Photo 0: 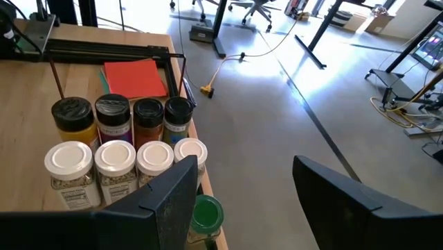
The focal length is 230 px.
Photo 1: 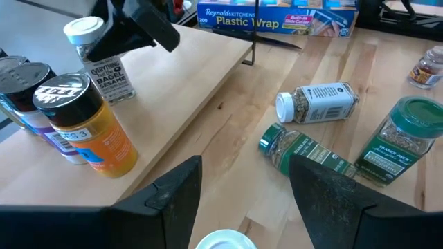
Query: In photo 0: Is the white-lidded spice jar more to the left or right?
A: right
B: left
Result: B: left
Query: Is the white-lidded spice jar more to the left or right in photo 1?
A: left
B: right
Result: B: right
